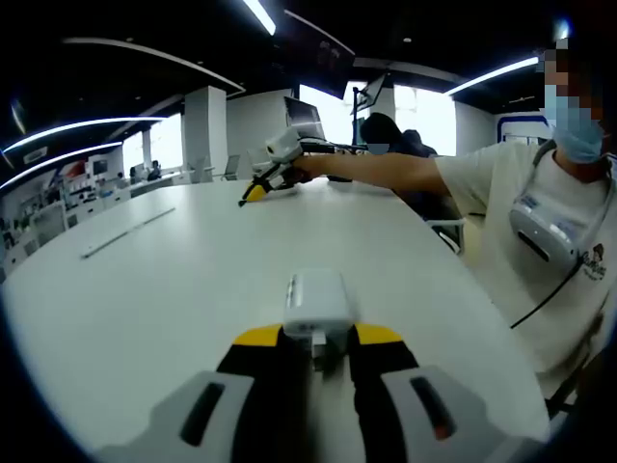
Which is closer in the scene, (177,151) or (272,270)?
(272,270)

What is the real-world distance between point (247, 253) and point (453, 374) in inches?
8.91

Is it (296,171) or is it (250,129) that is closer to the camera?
(296,171)

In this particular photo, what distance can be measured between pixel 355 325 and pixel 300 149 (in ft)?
1.445

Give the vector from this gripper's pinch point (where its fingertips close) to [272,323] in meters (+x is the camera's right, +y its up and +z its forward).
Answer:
(-0.025, -0.014, 0.004)

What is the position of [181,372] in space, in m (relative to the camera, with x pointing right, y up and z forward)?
(-0.078, -0.086, 0.080)

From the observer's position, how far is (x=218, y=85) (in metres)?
3.351

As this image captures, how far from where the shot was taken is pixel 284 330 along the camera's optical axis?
9.9 cm

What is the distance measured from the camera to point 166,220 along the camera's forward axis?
0.353 m

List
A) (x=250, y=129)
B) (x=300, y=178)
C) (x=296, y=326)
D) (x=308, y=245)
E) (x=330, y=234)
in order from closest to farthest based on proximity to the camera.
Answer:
(x=296, y=326) → (x=308, y=245) → (x=330, y=234) → (x=300, y=178) → (x=250, y=129)

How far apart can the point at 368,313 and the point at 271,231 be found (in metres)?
0.186

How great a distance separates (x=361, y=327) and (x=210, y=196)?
588 millimetres

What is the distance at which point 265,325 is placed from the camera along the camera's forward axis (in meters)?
0.126

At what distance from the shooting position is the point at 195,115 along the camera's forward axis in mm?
3283

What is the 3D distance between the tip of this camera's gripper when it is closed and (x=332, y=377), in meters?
0.048

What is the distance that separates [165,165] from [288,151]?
6301mm

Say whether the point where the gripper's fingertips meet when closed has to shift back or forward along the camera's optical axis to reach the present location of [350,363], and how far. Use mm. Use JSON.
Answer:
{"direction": "back", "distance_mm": 31}

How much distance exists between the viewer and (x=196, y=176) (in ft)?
7.613

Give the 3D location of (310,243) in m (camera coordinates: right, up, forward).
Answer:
(-0.002, -0.016, 0.246)

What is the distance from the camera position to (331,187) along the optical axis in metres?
0.593

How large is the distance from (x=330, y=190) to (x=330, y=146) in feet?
1.129

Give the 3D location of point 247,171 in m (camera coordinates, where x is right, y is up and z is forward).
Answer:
(-1.639, 1.484, 4.779)

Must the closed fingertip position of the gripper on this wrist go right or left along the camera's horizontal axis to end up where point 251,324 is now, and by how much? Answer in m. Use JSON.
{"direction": "left", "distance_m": 0.040}

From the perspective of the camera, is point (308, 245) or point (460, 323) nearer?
point (460, 323)

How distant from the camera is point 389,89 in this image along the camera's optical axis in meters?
3.649

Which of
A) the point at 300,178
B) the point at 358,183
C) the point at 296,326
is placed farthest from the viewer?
the point at 358,183

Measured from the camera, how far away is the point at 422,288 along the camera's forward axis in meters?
0.154
